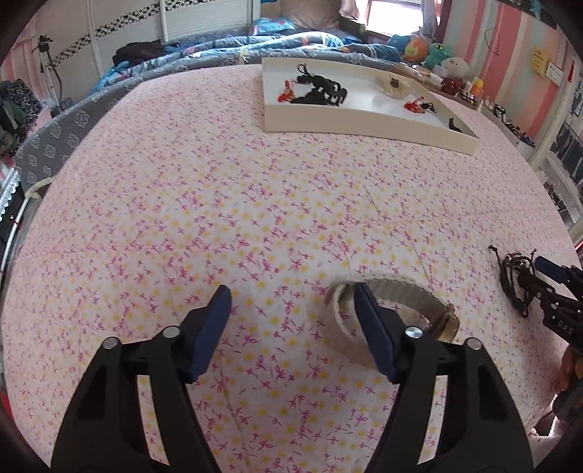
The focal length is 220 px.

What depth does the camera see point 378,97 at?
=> 326 mm
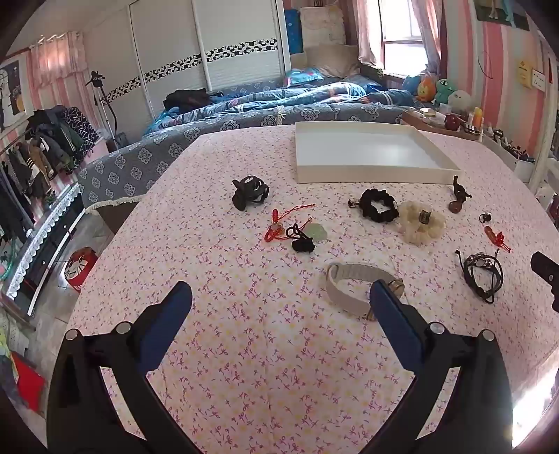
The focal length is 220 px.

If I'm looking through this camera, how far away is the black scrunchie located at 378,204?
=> 300 mm
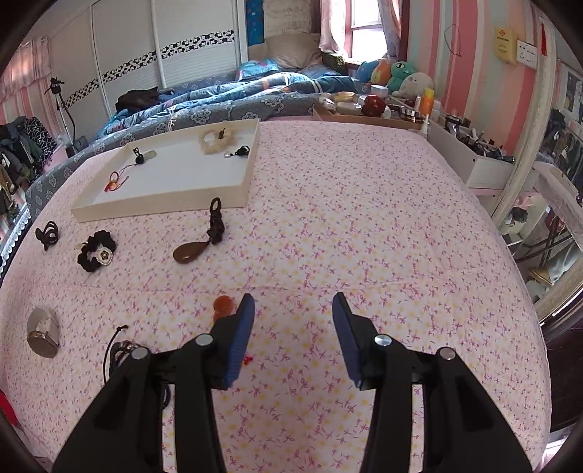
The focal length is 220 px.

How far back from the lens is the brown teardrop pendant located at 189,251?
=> 218 mm
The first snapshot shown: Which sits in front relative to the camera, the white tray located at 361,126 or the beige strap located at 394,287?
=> The beige strap
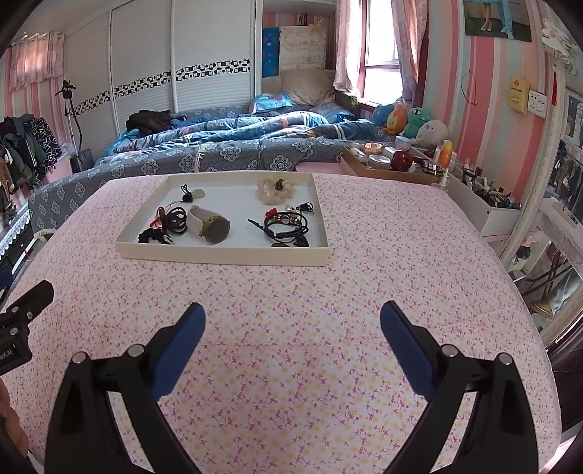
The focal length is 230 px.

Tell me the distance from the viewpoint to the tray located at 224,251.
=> 293 mm
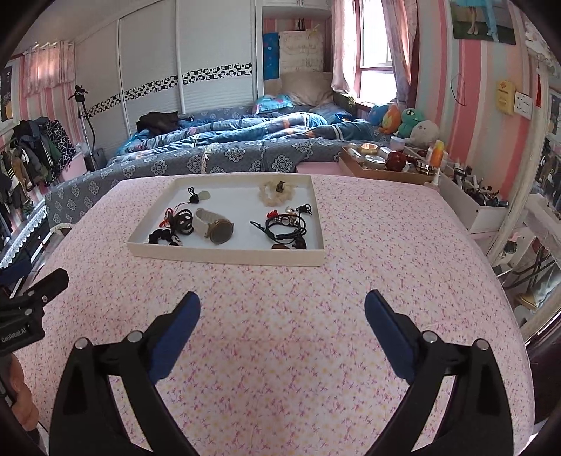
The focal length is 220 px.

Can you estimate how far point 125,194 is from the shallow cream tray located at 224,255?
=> 451 mm
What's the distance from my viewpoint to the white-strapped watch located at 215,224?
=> 324 mm
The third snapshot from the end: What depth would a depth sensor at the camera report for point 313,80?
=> 878 mm
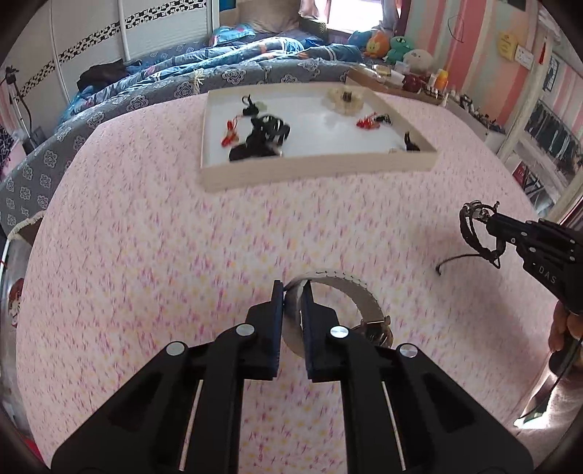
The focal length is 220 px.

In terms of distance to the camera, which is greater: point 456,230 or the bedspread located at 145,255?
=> Point 456,230
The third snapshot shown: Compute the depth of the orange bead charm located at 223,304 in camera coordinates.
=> 182 mm
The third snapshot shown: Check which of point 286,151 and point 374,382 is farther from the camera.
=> Point 286,151
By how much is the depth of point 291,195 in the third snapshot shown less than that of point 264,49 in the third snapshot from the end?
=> 1796 mm
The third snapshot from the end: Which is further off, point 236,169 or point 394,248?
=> Point 236,169
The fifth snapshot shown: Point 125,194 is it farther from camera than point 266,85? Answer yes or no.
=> No
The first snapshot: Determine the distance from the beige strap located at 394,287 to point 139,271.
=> 171 mm
